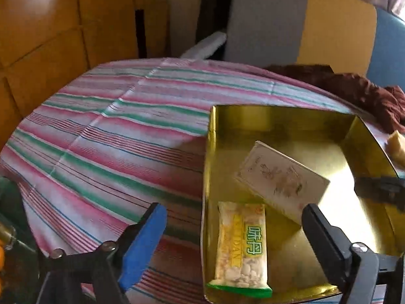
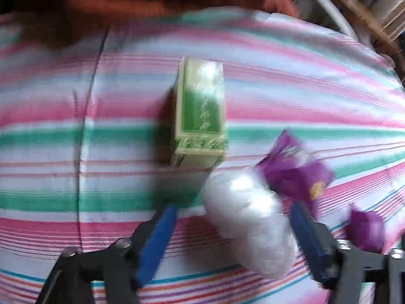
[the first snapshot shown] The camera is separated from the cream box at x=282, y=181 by 20.6cm.
